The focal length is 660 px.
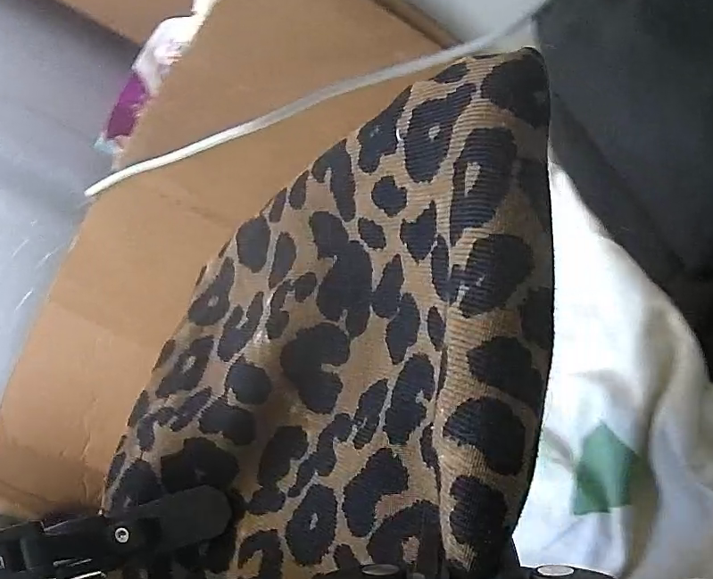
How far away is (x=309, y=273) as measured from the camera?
0.18m

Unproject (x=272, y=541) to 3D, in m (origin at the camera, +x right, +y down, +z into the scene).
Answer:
(-0.029, 0.080, 0.200)

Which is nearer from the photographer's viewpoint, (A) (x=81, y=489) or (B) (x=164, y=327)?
(B) (x=164, y=327)

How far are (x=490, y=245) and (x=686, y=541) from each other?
0.508ft

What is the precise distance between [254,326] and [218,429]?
0.04m

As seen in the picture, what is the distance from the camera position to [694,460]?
204 mm

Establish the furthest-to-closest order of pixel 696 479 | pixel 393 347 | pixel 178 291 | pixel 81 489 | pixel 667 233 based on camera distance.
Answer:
pixel 81 489 → pixel 178 291 → pixel 667 233 → pixel 696 479 → pixel 393 347

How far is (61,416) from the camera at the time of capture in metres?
0.72

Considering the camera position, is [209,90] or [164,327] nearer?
[209,90]

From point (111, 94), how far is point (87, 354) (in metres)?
0.30

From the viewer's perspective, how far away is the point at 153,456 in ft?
0.76

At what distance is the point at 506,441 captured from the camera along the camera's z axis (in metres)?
0.10

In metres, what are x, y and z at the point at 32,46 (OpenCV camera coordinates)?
(-0.392, -0.295, 0.678)

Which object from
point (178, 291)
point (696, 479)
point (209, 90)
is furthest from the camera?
point (178, 291)

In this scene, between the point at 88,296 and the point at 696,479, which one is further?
the point at 88,296

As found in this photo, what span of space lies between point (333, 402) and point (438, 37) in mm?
322

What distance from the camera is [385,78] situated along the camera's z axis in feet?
1.41

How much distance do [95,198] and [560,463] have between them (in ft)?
1.39

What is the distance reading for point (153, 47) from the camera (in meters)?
0.50

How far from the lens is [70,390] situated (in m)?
0.69

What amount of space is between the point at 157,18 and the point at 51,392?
1.457ft

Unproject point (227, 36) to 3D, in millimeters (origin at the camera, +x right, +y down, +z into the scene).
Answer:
(-89, -167, 408)

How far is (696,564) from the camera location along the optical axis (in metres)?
0.18
